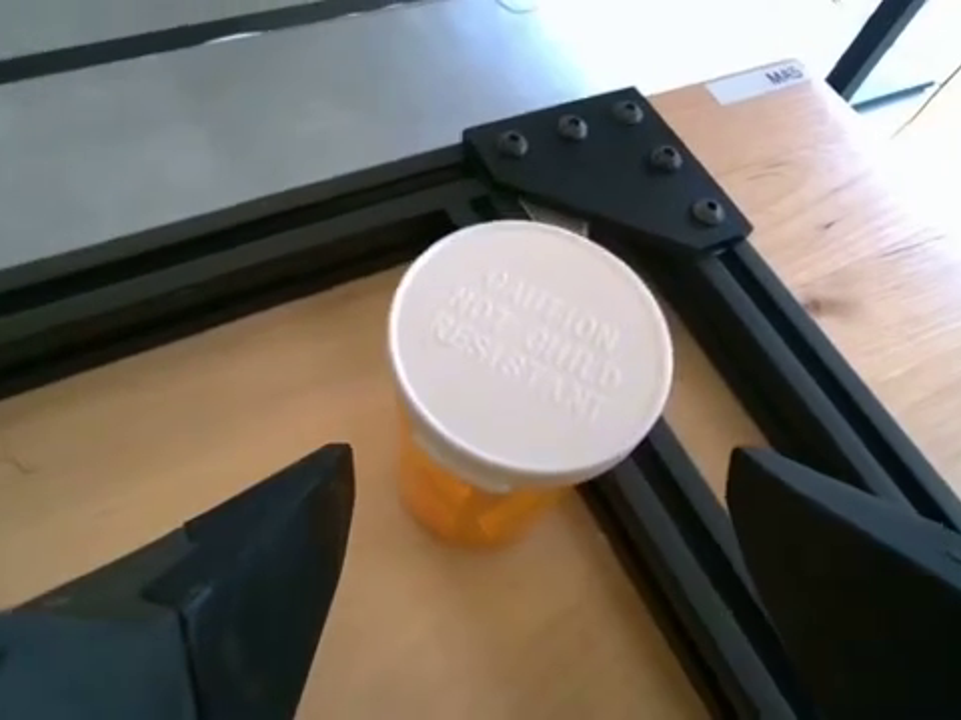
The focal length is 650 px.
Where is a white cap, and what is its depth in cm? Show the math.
Location: (533, 371)
Endpoints: (391, 361), (671, 344)
Span in pixels = √((671 - 391)² + (361 - 344)²) = 281 px
True span ≈ 4.4 cm
Distance from the camera = focal length × true span / span in pixels = 650 × 4.4 / 281 = 10.2 cm
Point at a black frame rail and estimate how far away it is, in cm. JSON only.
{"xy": [693, 503], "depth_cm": 14.1}
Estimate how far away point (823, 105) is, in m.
0.252
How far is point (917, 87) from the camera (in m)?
1.880
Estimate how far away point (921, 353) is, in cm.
19.7
